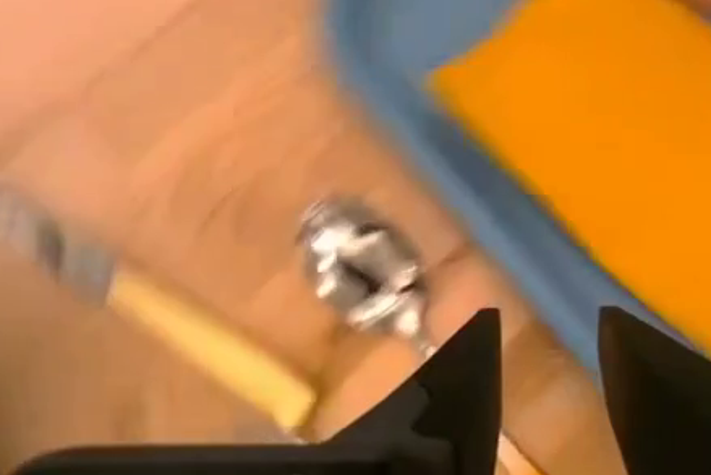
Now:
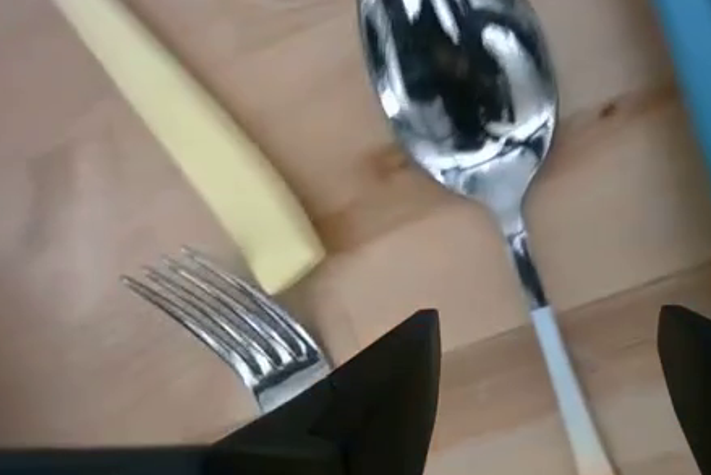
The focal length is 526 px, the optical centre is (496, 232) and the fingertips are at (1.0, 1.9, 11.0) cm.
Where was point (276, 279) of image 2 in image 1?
[293, 419]
